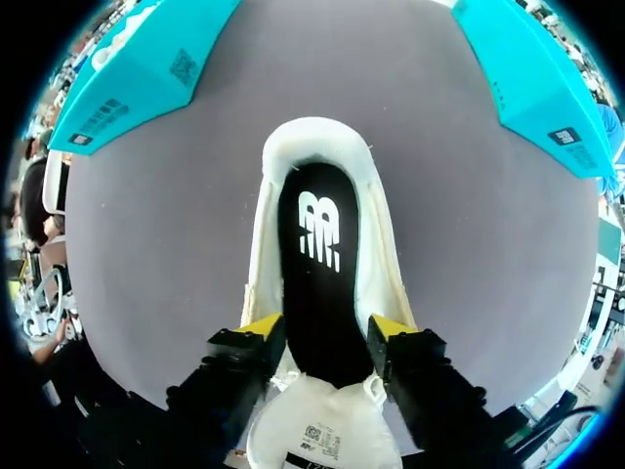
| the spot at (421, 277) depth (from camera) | 19.3 cm |
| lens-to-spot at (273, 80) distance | 17.3 cm |
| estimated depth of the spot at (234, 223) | 18.9 cm |
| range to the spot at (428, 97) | 17.2 cm |
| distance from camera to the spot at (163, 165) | 18.3 cm |
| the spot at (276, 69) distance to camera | 17.1 cm |
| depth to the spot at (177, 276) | 19.6 cm |
